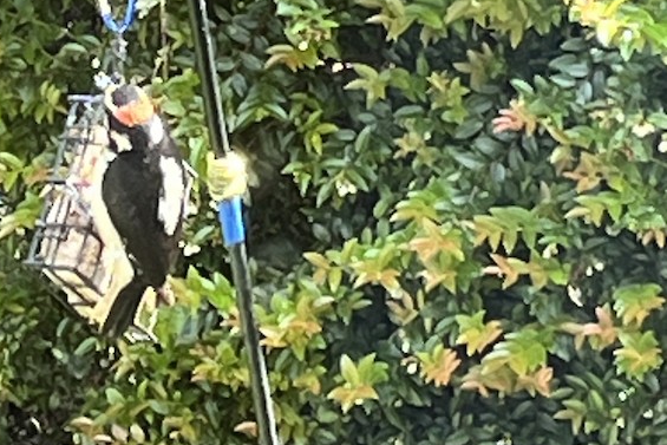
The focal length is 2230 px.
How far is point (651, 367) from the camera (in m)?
1.668
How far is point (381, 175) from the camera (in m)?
1.797
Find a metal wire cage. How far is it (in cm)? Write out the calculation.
Position in the image: (74, 209)
Edge pixels: (74, 308), (80, 93)
Apparent size = sqrt((80 - 74)**2 + (308 - 93)**2) = 215 px
Physical size ~ 14.0 cm
Depth = focal length * physical size / apparent size = 2230 * 14.0 / 215 = 145.2 cm
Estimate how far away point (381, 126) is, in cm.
179.1
